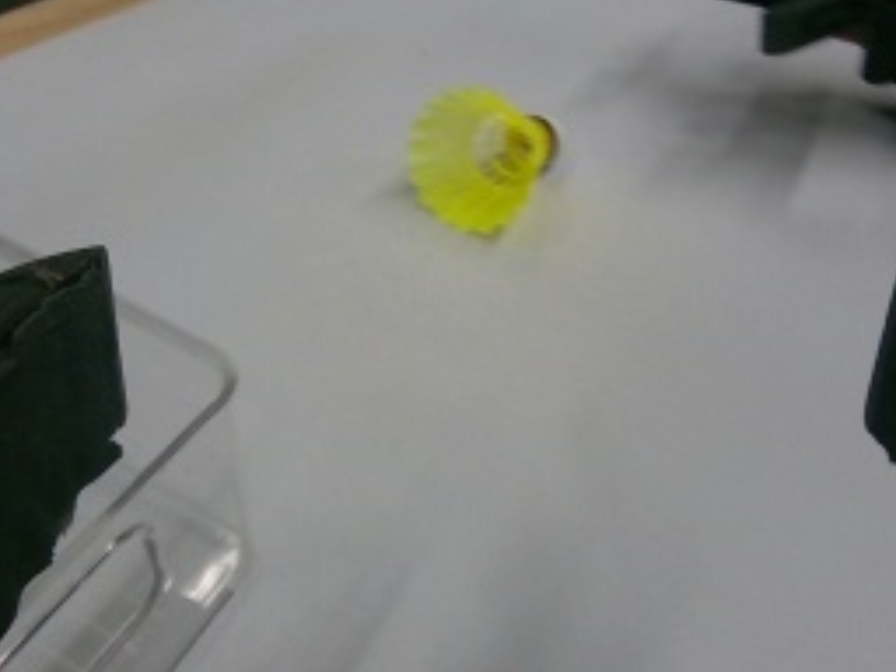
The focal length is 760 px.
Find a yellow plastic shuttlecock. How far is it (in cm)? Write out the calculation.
Location: (481, 148)
Endpoints: (418, 124), (528, 191)
Size in the image = √((528 − 418)² + (191 − 124)²) = 129 px
Physical size ≈ 5.9 cm
Depth = focal length × physical size / size in the image = 760 × 5.9 / 129 = 34.8 cm
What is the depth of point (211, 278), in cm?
30.7
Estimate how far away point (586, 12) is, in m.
0.542
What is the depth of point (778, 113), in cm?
44.8
